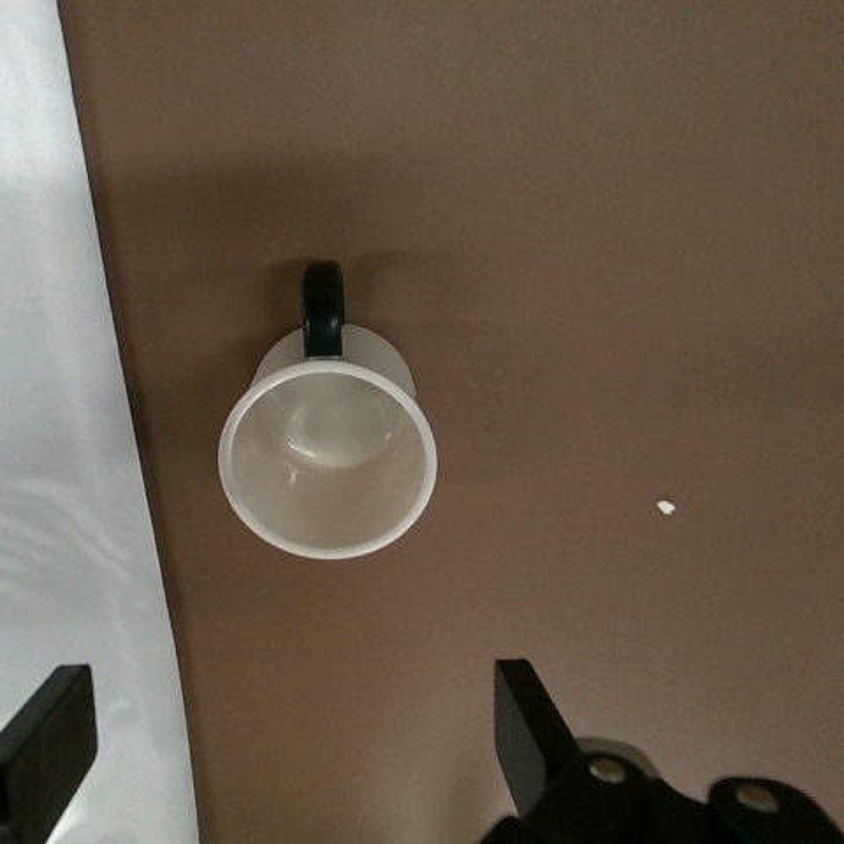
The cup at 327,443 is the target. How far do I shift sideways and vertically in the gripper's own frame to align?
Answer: right: 0.5 cm, then up: 2.3 cm
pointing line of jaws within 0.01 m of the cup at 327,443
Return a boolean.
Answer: false
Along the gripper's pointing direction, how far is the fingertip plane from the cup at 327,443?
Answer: 22.9 cm
